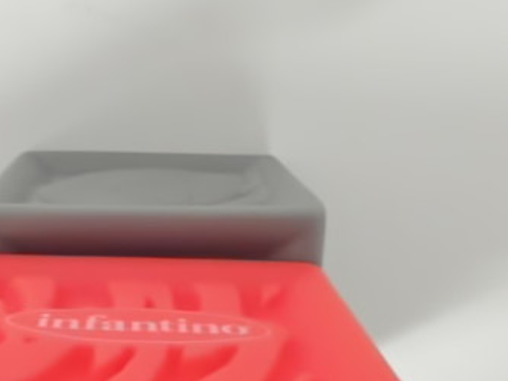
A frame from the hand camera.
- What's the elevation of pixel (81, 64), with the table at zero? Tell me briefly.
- Pixel (81, 64) is 0.0 centimetres above the table.
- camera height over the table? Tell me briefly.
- The camera is 16.5 centimetres above the table.
